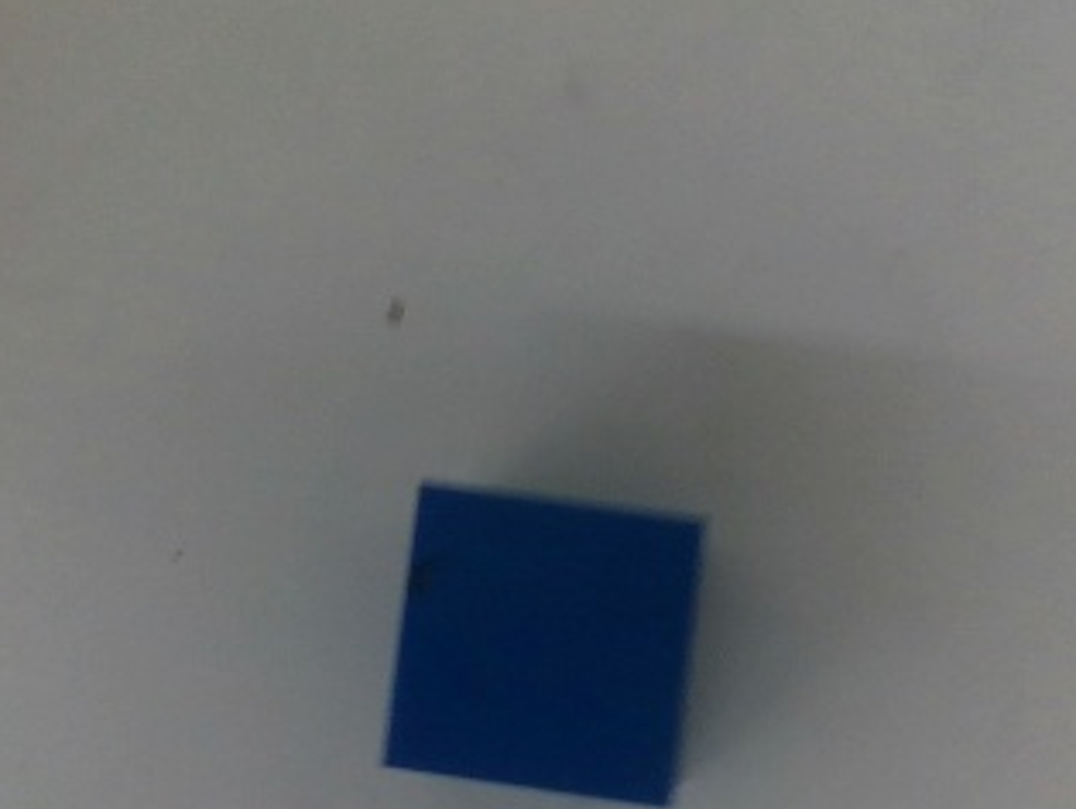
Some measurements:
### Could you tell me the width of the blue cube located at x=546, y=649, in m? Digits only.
0.048

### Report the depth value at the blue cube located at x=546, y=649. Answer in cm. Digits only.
25.4

